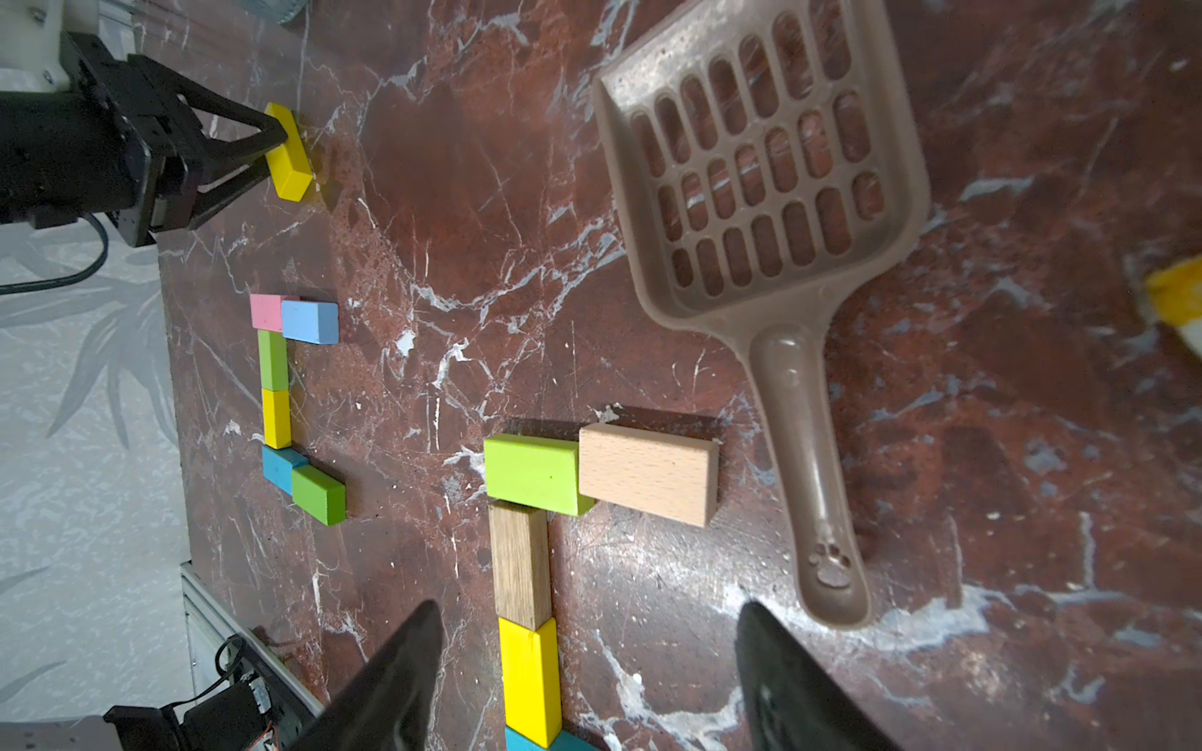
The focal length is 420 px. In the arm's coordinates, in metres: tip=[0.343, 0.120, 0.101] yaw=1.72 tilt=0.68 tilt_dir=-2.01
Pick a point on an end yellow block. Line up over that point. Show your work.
End yellow block: pixel (528, 648)
Where the gripper would land: (708, 499)
Gap right in the picture ≈ -0.092 m
Gap up in the picture ≈ -0.097 m
Picture right, in the arm's axes = (cos(yaw), sin(yaw)) = (cos(1.72), sin(1.72)) = (-0.149, 0.989)
Picture up, in the arm's axes = (-sin(yaw), cos(yaw)) = (-0.989, -0.149)
Move = gap right × picture right + gap up × picture up = -0.092 × (-0.149, 0.989) + (-0.097) × (-0.989, -0.149) = (0.110, -0.077) m
New position = tip + move = (0.343, 0.120) + (0.110, -0.077) = (0.453, 0.043) m
Distance to move = √(0.110² + (-0.077)²) = 0.134 m
Lined up to begin with (within 0.02 m)? 0.134 ≥ 0.02, so no
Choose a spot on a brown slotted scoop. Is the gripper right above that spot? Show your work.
Brown slotted scoop: pixel (753, 105)
Where the gripper would land: (708, 499)
Gap right in the picture ≈ 0.008 m
Gap up in the picture ≈ 0.134 m
Picture right, in the arm's axes = (cos(yaw), sin(yaw)) = (cos(1.72), sin(1.72)) = (-0.149, 0.989)
Picture up, in the arm's axes = (-sin(yaw), cos(yaw)) = (-0.989, -0.149)
Move = gap right × picture right + gap up × picture up = 0.008 × (-0.149, 0.989) + 0.134 × (-0.989, -0.149) = (-0.134, -0.012) m
New position = tip + move = (0.343, 0.120) + (-0.134, -0.012) = (0.209, 0.108) m
Distance to move = √((-0.134)² + (-0.012)²) = 0.135 m
Lined up (within 0.02 m)? 0.135 ≥ 0.02, so no
